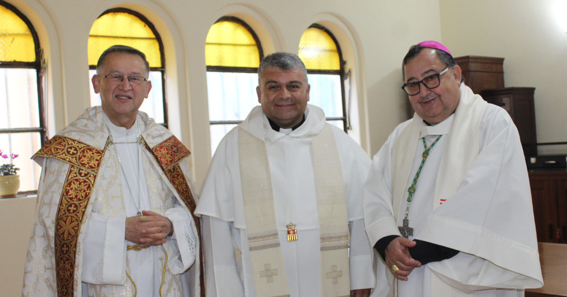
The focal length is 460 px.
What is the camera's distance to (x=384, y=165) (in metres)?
2.61

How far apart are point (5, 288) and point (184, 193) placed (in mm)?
2949

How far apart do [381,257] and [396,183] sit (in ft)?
1.29

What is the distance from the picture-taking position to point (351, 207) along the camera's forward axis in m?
2.70

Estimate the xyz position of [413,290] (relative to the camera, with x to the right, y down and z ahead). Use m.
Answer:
(0.64, 0.70, 2.29)

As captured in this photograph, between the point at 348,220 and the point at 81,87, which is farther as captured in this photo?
the point at 81,87

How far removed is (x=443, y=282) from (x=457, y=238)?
246 millimetres

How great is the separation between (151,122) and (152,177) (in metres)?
0.36

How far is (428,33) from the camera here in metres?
8.11

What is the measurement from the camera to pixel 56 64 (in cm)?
489

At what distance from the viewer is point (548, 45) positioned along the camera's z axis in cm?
710

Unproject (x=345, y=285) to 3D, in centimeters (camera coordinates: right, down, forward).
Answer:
(34, 76, 255)

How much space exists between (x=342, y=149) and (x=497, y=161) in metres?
1.00

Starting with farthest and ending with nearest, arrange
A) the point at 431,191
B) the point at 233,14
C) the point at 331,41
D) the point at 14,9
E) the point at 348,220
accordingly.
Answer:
the point at 331,41, the point at 233,14, the point at 14,9, the point at 348,220, the point at 431,191

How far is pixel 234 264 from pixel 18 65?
384 cm

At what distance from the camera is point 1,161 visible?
4855 millimetres

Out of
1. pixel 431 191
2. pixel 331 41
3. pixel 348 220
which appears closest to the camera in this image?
pixel 431 191

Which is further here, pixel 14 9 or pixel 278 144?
pixel 14 9

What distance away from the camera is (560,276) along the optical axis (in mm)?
2740

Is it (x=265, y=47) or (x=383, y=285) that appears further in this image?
(x=265, y=47)

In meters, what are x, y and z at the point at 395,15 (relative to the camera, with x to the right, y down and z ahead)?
(1.83, -2.18, 7.59)

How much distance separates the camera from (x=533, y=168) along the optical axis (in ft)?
21.3

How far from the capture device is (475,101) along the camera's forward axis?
224 centimetres
